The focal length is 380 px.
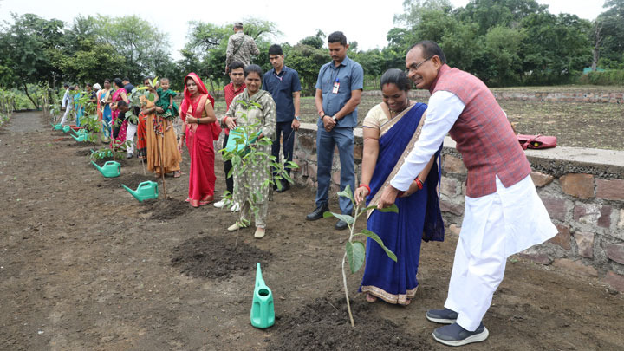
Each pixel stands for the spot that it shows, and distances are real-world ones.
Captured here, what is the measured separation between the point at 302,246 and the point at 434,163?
5.50 ft

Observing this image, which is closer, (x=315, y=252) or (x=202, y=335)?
(x=202, y=335)

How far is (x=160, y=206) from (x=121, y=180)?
190cm

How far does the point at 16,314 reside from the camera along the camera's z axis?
2.52 meters

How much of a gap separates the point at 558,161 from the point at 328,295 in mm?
2002

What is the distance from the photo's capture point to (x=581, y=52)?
3466cm

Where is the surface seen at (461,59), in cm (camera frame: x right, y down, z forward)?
(1339, -1040, 3359)

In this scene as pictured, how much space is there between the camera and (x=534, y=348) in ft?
6.73

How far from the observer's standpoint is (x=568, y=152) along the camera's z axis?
3.01 metres

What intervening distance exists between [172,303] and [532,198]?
235 centimetres

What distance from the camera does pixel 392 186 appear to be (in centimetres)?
208

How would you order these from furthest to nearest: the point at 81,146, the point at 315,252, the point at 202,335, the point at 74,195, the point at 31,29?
the point at 31,29
the point at 81,146
the point at 74,195
the point at 315,252
the point at 202,335

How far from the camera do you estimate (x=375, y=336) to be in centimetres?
208

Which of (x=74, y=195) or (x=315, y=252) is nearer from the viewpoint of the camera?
(x=315, y=252)

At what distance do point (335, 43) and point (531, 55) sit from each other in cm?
3658

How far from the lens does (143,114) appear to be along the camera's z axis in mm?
6613

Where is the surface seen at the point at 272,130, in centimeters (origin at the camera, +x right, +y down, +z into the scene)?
(-40, -45, 377)

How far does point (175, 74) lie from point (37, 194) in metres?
34.2

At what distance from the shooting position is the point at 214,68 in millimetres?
33781

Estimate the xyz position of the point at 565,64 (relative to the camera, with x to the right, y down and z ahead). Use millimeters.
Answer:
(22152, -9694, 32781)

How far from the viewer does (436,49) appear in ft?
6.71

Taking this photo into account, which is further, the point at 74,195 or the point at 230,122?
the point at 74,195

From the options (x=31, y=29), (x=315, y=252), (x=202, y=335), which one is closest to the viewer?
(x=202, y=335)
